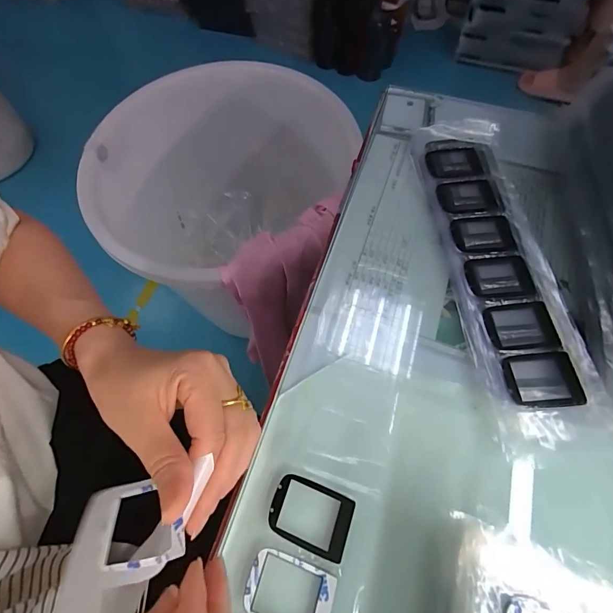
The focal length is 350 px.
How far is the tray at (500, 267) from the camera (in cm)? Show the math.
Edge pixels: (434, 124), (554, 450)
Actual size ≈ 30.5 cm
Apparent size = sqrt((554 - 434)^2 + (450 - 124)^2) = 347 px
Distance = focal length * actual size / apparent size = 350 * 30.5 / 347 = 30.8 cm
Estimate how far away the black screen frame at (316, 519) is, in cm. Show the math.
Edge pixels: (272, 499), (348, 533)
Actual size ≈ 5.4 cm
Apparent size = sqrt((348 - 272)^2 + (533 - 499)^2) = 83 px
Distance = focal length * actual size / apparent size = 350 * 5.4 / 83 = 22.8 cm
